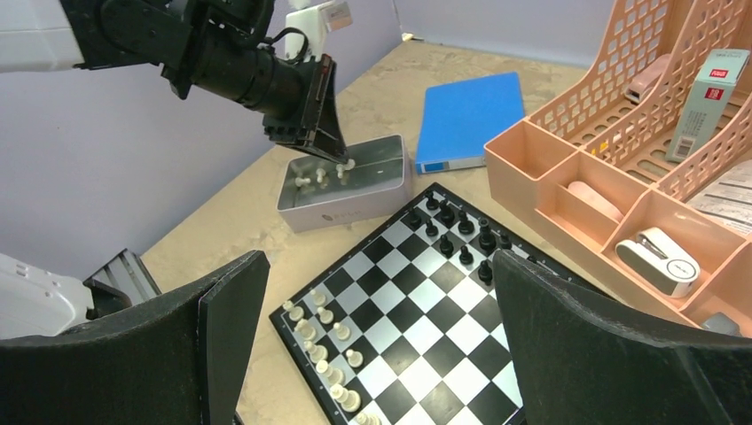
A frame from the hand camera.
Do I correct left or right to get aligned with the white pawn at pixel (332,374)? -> left
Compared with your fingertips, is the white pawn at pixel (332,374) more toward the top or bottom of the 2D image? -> bottom
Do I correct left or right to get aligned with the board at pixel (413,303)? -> right
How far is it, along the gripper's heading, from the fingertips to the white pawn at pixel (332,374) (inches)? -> 1.5 inches
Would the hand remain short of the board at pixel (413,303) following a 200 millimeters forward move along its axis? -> no
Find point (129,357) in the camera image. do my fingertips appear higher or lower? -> higher
